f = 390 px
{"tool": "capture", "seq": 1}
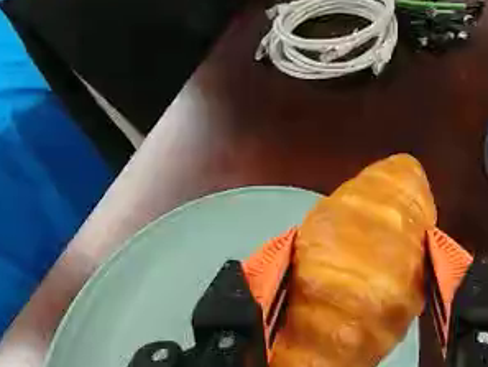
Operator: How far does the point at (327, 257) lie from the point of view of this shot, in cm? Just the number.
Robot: 15.8
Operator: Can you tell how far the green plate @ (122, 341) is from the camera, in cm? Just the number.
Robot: 31.8
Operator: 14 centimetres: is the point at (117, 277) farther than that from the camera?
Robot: Yes
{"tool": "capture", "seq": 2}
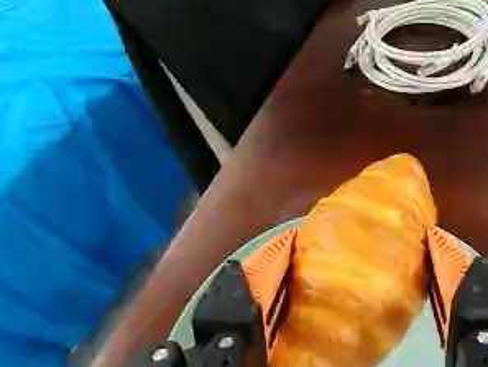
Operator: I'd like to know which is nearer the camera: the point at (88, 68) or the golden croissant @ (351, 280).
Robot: golden croissant @ (351, 280)
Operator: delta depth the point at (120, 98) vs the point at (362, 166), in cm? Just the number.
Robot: 61.6
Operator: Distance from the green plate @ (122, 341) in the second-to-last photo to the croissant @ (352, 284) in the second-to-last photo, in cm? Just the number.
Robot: 22.3
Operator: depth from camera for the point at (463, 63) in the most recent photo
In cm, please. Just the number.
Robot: 44.0
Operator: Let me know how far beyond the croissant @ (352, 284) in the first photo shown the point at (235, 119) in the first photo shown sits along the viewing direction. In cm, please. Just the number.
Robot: 32.9
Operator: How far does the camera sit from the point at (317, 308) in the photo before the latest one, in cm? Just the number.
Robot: 15.2
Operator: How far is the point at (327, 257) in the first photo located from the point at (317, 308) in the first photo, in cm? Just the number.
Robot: 2.0
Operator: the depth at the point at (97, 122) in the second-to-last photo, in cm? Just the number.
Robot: 61.1
